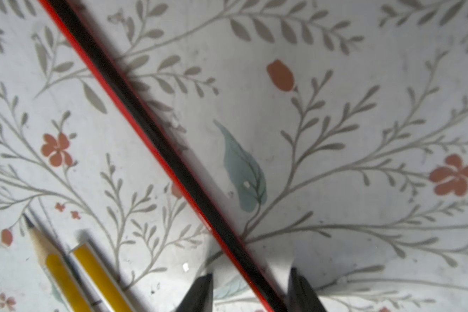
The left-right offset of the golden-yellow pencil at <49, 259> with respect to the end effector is 0.084 m to the left.
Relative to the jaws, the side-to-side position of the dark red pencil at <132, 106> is 0.042 m to the left.
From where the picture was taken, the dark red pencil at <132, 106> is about 0.080 m away.
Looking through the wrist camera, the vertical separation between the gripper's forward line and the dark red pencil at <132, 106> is 0.065 m up.
